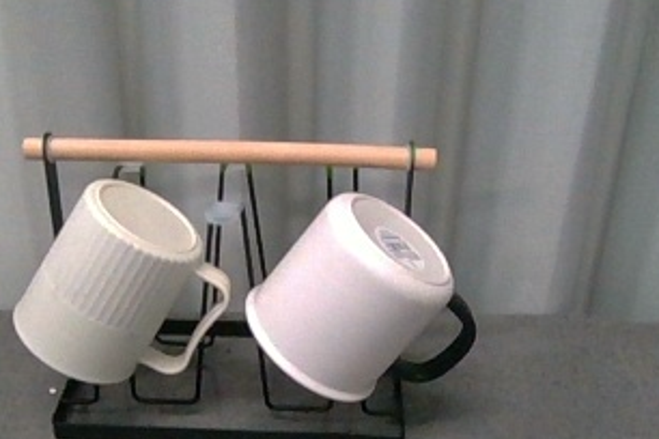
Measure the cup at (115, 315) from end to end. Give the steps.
Physical size ≈ 11.7 cm
Edges: (78, 380), (178, 209)
Apparent size = sqrt((178 - 78)^2 + (380 - 209)^2) = 198 px
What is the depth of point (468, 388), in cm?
60.9
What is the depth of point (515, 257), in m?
0.693
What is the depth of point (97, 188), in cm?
48.1
